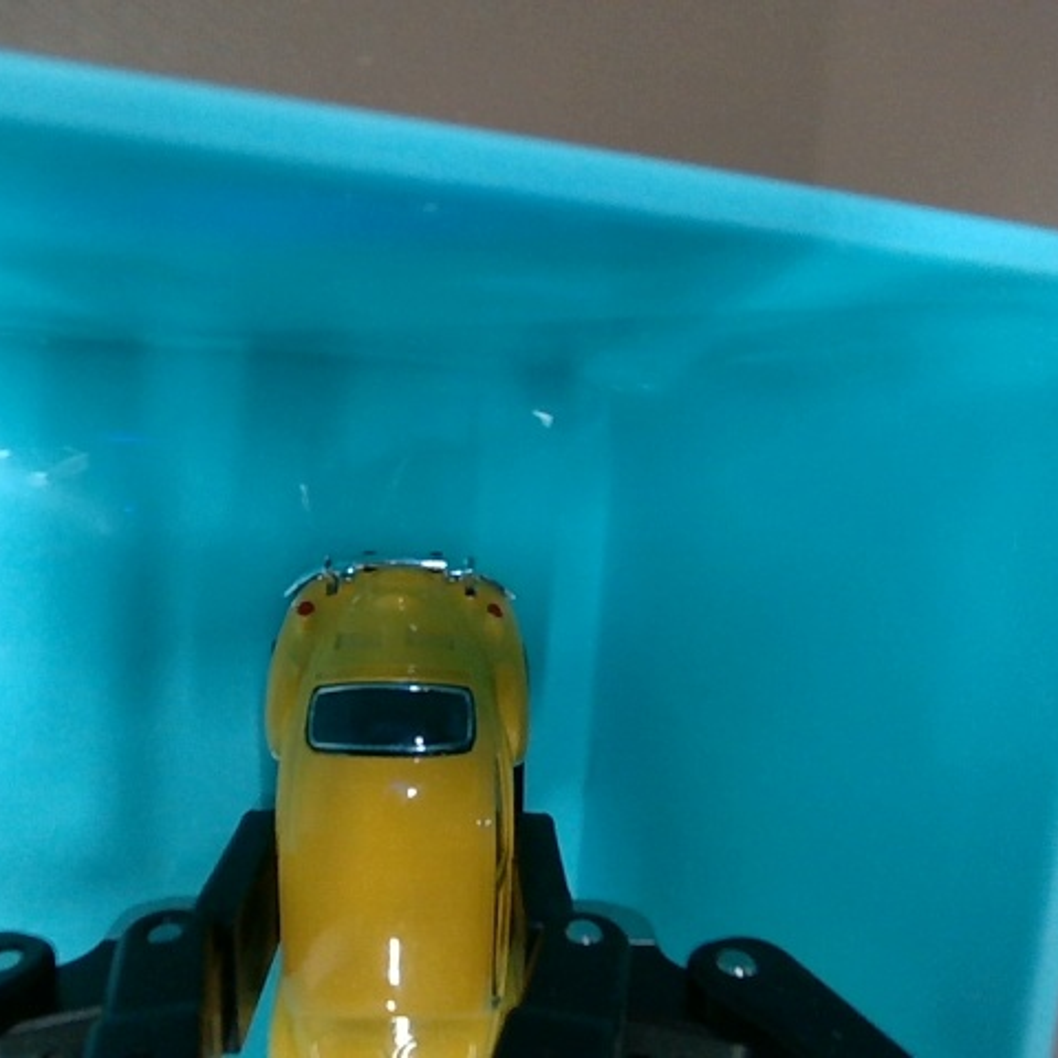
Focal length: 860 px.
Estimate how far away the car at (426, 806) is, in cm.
13.4
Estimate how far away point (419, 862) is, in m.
0.13
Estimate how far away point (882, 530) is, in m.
0.12
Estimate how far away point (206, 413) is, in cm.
16.0
